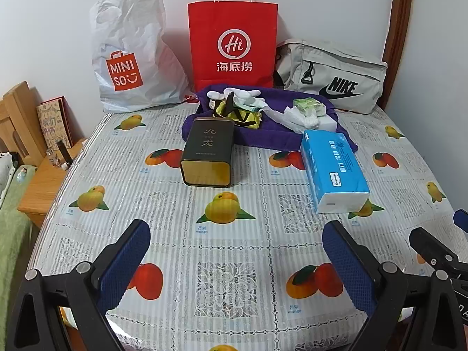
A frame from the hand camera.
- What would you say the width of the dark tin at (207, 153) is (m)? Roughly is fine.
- 0.08 m.
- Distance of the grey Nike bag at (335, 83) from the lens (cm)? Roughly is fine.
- 53 cm.
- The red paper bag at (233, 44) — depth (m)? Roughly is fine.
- 0.50 m.
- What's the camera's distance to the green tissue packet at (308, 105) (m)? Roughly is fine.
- 0.46 m.
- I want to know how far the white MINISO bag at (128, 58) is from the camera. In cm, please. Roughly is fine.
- 41 cm.
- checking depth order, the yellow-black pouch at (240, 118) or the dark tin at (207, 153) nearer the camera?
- The dark tin.
